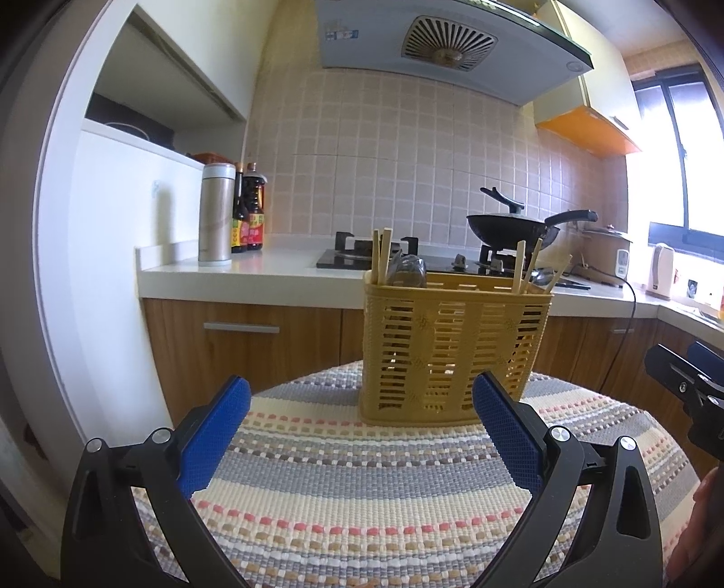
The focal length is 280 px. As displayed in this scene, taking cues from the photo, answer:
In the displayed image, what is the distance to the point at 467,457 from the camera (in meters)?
0.211

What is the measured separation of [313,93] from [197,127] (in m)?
0.473

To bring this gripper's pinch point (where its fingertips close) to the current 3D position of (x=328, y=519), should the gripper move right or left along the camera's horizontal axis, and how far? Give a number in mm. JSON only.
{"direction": "left", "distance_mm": 23}

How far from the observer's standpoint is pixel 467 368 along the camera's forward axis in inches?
9.39

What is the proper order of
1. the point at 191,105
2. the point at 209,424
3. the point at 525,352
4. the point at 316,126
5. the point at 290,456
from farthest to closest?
the point at 316,126 > the point at 191,105 > the point at 525,352 > the point at 290,456 > the point at 209,424

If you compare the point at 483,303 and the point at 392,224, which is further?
the point at 392,224

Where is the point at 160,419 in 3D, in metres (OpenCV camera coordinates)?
(-0.434, 0.257, 0.445)

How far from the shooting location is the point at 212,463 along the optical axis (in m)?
0.069

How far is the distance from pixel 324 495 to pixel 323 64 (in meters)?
1.220

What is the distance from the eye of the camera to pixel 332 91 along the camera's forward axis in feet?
2.743

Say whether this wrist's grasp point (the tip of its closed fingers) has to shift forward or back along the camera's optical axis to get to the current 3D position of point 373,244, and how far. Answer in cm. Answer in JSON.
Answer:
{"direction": "forward", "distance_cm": 6.8}

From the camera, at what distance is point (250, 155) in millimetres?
875

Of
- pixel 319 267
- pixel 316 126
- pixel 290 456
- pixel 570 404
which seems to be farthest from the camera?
pixel 316 126

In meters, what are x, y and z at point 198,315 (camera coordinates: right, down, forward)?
(-0.286, 0.026, 0.428)

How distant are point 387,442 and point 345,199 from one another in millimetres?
872

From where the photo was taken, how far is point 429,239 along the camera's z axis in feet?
3.305

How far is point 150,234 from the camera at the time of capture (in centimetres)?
42.1

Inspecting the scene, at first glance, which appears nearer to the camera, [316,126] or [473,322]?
[473,322]

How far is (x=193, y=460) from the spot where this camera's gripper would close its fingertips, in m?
0.087

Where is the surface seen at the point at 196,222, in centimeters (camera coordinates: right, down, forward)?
(-43.1, -20.3, 61.5)

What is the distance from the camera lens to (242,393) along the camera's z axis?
3.85 inches

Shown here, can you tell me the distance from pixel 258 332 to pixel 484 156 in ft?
3.438

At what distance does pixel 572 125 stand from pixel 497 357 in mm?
1251

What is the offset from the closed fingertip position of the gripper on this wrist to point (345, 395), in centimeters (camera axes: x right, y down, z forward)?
(-1.9, 7.4, 17.6)

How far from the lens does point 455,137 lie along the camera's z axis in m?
0.914

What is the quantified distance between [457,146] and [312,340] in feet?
3.070

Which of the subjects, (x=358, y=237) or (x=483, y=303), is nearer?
(x=483, y=303)
